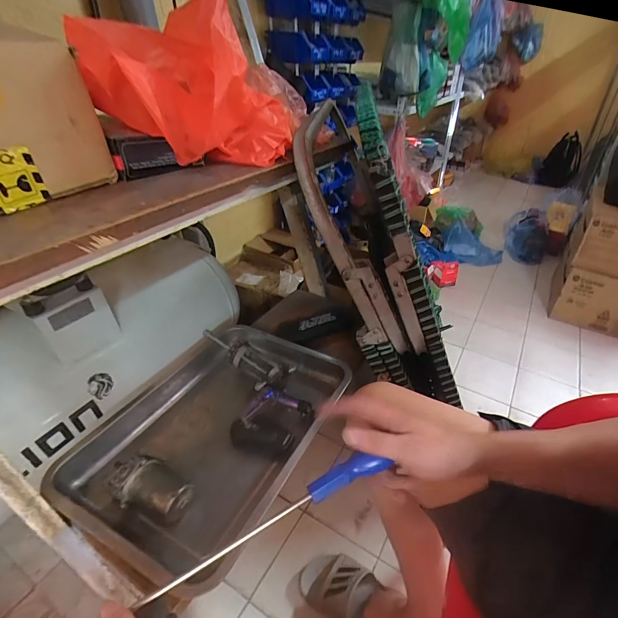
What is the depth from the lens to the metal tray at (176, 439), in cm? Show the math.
Opposite edges: (105, 546), (323, 353)
True span parallel to the image plane ~ 47.2 cm
Apparent span = sqrt((323 - 105)**2 + (546 - 353)**2) = 291 px
Focal length ~ 350 px
Distance = focal length * true span / apparent span = 350 * 47.2 / 291 = 56.8 cm
